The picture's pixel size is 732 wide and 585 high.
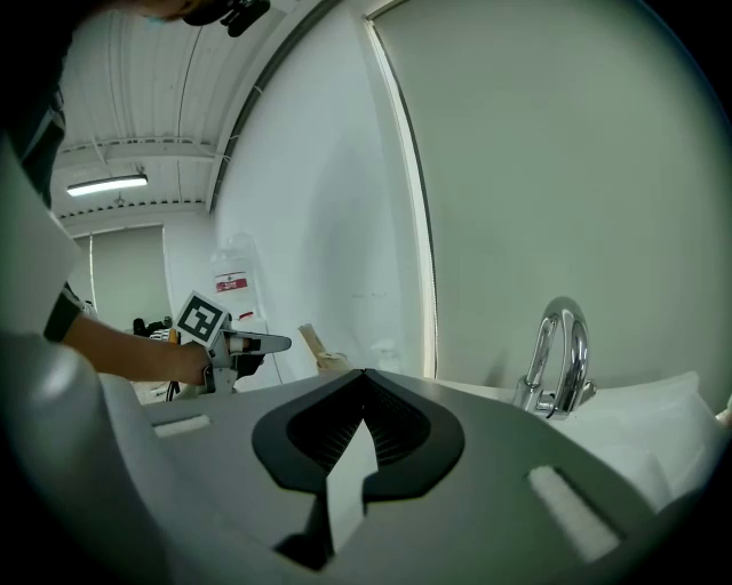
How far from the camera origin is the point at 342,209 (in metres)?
0.45

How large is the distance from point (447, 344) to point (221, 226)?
9.833ft

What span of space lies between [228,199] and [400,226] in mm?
2223

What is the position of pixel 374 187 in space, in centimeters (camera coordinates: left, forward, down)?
(-1.7, 37.2, -23.3)

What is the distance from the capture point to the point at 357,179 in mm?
398

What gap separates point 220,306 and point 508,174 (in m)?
0.64

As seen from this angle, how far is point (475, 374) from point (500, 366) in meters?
0.08

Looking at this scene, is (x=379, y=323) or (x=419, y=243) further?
(x=419, y=243)

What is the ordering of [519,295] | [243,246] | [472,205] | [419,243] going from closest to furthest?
[519,295], [472,205], [419,243], [243,246]

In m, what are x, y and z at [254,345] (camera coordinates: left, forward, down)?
(0.183, 0.245, 0.095)

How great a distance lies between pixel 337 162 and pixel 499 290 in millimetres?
551

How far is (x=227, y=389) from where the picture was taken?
19.8cm

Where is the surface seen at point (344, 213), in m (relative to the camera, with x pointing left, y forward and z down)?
(0.060, 0.443, -0.201)

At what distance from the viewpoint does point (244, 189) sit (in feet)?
3.48

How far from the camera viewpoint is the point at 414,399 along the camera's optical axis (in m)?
0.07

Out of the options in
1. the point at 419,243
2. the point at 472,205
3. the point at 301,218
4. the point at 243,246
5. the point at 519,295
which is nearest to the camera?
the point at 519,295

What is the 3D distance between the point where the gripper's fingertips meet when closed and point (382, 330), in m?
0.32

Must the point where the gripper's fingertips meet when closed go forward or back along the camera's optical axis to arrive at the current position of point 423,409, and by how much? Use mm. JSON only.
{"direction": "back", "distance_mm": 44}

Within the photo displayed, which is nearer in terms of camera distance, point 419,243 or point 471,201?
point 471,201

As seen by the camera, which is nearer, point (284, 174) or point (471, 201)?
point (471, 201)

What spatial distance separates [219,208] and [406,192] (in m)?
3.20

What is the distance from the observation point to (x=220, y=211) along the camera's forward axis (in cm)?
205.5

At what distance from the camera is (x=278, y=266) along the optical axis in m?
0.76

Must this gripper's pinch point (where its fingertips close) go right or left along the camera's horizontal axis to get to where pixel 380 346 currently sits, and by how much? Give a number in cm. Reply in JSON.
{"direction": "right", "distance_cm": 3.2}

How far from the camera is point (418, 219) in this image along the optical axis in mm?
467

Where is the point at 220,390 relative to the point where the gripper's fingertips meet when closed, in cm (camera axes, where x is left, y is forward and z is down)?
(21.3, 8.2, 10.1)

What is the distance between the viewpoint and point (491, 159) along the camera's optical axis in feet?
1.03
